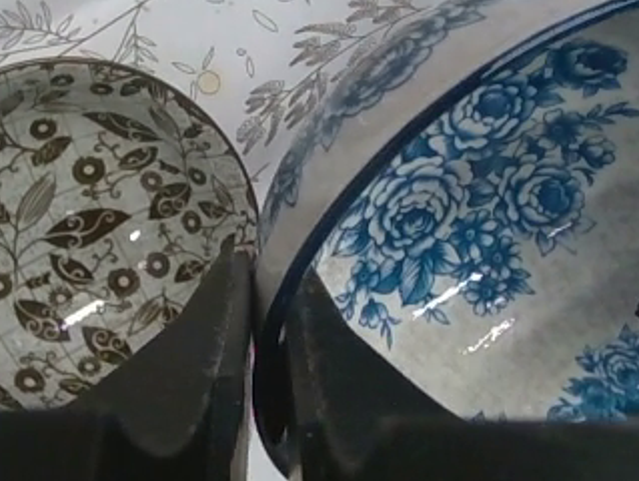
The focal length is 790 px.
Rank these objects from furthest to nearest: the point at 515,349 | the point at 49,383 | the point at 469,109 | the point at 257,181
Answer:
the point at 257,181 → the point at 49,383 → the point at 515,349 → the point at 469,109

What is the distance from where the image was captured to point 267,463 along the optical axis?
329 millimetres

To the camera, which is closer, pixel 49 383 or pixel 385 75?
pixel 385 75

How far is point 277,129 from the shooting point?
1.031 feet

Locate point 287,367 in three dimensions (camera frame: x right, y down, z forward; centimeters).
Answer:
(-0.4, 1.7, 10.6)

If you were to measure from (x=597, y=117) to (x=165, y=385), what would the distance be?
0.121 metres

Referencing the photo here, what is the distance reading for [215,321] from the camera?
0.109 m

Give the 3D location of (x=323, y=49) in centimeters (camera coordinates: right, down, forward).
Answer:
(0.2, -7.9, 32.1)

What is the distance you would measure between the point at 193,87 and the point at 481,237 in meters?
0.150

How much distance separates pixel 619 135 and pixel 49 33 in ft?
0.624

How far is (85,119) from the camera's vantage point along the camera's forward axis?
249mm

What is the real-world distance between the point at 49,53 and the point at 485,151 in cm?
16.5

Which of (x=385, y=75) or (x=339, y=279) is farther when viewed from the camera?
(x=339, y=279)

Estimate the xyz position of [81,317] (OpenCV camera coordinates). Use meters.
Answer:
(-0.082, 0.026, 0.268)

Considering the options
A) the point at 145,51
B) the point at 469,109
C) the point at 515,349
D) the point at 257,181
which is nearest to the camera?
the point at 469,109

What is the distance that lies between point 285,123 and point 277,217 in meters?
0.197

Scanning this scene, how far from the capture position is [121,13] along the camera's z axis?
276 millimetres

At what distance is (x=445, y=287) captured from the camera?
0.611ft

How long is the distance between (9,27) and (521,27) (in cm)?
20.3

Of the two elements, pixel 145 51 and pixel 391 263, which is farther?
pixel 145 51

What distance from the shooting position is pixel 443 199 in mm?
178

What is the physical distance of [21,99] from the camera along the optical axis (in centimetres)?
22.6

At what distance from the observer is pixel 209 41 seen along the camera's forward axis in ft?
0.967
